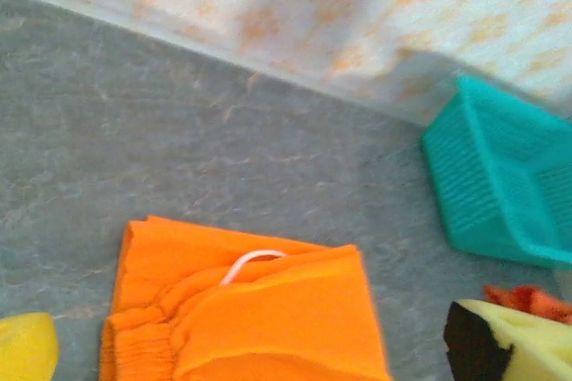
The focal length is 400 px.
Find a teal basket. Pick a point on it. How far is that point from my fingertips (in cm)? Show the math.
Where the fingertips would meet: at (248, 321), depth ≈ 9.4 cm
Teal basket: at (496, 218), depth ≈ 46.8 cm
Forward = object depth - fingertip depth = 46.8 - 9.4 = 37.4 cm
Right of the fingertips ≈ 30.0 cm
Down from the fingertips ≈ 1.8 cm
Straight-line distance = √(forward² + right² + down²) = √(37.4² + 30.0² + 1.8²) = 48.0 cm
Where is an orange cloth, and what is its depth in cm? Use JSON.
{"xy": [282, 341], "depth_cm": 31.6}
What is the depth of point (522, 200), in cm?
69.2
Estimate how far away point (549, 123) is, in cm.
64.9
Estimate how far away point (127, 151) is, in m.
0.384
